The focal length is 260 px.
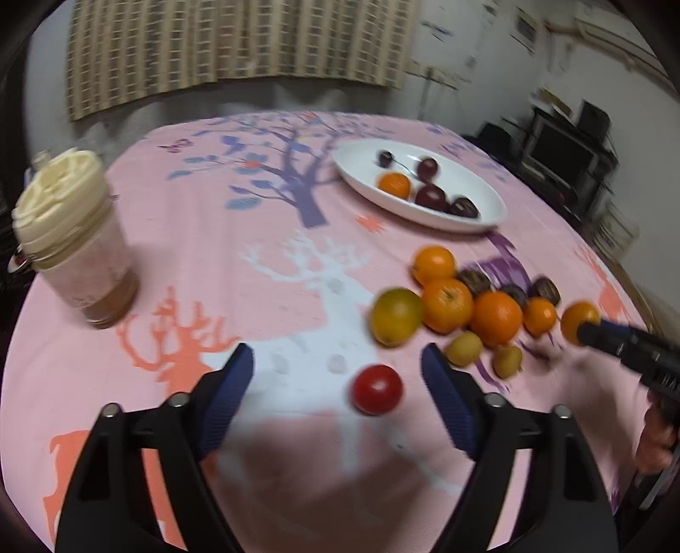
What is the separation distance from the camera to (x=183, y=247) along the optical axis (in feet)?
0.686

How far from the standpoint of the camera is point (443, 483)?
4.38 inches

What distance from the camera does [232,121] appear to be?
19.44 inches

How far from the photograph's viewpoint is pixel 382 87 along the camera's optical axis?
0.950 m

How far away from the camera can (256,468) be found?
0.357 ft

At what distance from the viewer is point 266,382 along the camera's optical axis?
14.5 centimetres

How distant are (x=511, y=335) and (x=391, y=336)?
97mm

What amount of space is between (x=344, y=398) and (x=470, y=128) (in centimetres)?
160.6

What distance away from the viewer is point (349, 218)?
0.273m

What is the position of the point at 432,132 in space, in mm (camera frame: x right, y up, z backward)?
(286, 439, -650)

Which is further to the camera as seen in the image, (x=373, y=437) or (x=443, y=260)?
(x=443, y=260)

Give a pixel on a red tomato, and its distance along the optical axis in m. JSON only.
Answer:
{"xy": [378, 389], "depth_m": 0.132}

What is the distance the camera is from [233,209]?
25.8 cm

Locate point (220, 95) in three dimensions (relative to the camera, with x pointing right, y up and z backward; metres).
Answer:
(-0.468, 0.741, -0.784)

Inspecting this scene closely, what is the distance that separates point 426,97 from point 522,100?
746mm

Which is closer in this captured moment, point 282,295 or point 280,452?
point 280,452

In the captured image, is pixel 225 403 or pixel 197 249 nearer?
pixel 225 403

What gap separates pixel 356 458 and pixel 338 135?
527 mm
